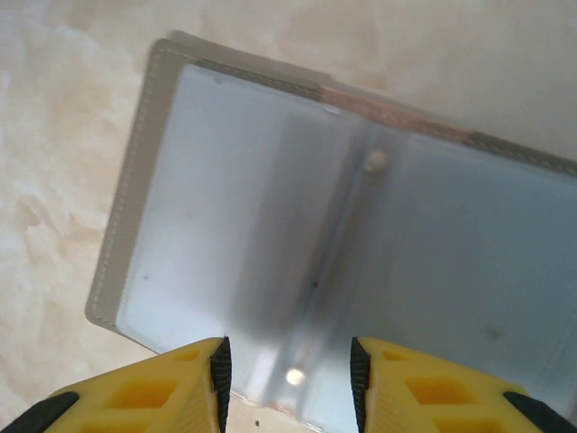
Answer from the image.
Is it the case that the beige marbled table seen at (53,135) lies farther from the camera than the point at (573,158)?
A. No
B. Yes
B.
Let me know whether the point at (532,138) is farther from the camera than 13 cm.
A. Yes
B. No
B.
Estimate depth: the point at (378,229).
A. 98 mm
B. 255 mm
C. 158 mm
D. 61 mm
A.
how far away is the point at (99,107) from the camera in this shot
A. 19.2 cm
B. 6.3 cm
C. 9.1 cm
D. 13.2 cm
D.
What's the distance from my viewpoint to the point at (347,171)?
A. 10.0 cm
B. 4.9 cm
A.
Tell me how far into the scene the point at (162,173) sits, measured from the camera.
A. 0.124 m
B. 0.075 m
A.
